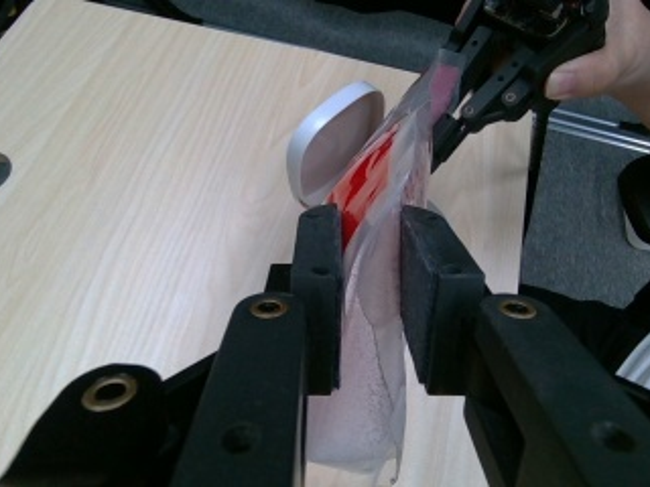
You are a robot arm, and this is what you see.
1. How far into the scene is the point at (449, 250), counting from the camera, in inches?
3.5 in
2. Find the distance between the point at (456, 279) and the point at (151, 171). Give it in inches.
16.2 in
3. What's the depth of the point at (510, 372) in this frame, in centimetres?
6.3 cm
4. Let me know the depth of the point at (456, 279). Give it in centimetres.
8.1 cm
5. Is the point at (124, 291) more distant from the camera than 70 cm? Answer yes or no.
no
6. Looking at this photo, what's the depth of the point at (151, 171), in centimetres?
43.4 cm
